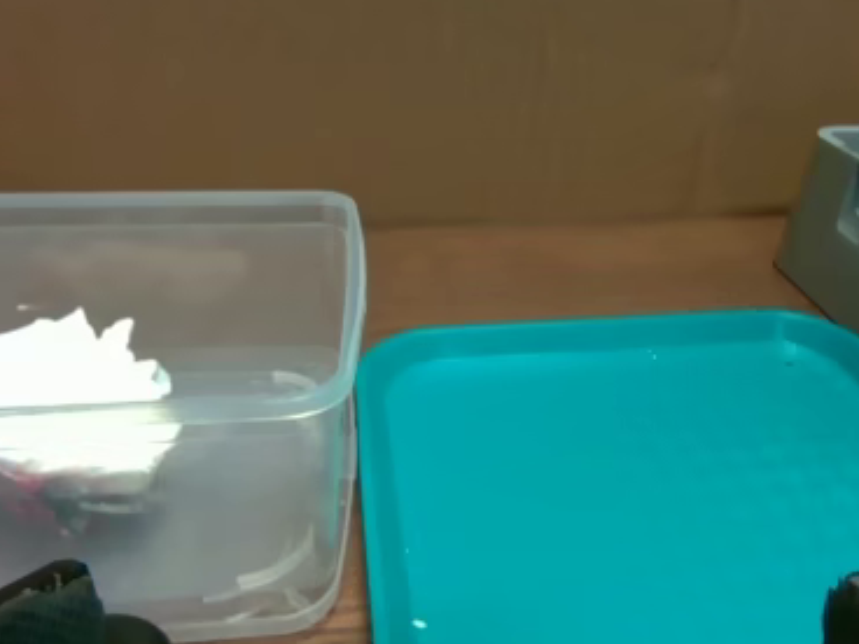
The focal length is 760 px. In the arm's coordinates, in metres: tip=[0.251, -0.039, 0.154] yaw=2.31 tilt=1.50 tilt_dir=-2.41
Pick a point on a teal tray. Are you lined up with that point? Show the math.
Teal tray: at (638, 474)
Going straight down, the gripper lands: below the image
Offset right in the image: about 0.091 m
Offset up in the image: about 0.215 m
Image right, in the arm's axes = (cos(yaw), sin(yaw)) = (cos(2.31), sin(2.31)) = (-0.674, 0.739)
Image up, in the arm's axes = (-sin(yaw), cos(yaw)) = (-0.739, -0.674)
Move = offset right * image right + offset up * image up = 0.091 * (-0.674, 0.739) + 0.215 * (-0.739, -0.674) = (-0.220, -0.078) m
Target = tip + move = (0.251, -0.039) + (-0.220, -0.078) = (0.031, -0.117) m
Length of the move = sqrt((-0.220)^2 + (-0.078)^2) = 0.233 m
Lined up (within 0.02 m)? 0.233 >= 0.02, so no
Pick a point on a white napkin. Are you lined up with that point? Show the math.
White napkin: at (47, 365)
Going straight down, the gripper lands: below the image
Offset right in the image: about -0.176 m
Offset up in the image: about 0.211 m
Image right, in the arm's axes = (cos(yaw), sin(yaw)) = (cos(2.31), sin(2.31)) = (-0.674, 0.739)
Image up, in the arm's axes = (-sin(yaw), cos(yaw)) = (-0.739, -0.674)
Move = offset right * image right + offset up * image up = -0.176 * (-0.674, 0.739) + 0.211 * (-0.739, -0.674) = (-0.037, -0.272) m
Target = tip + move = (0.251, -0.039) + (-0.037, -0.272) = (0.214, -0.311) m
Length of the move = sqrt((-0.037)^2 + (-0.272)^2) = 0.275 m
Lined up (within 0.02 m)? 0.275 >= 0.02, so no
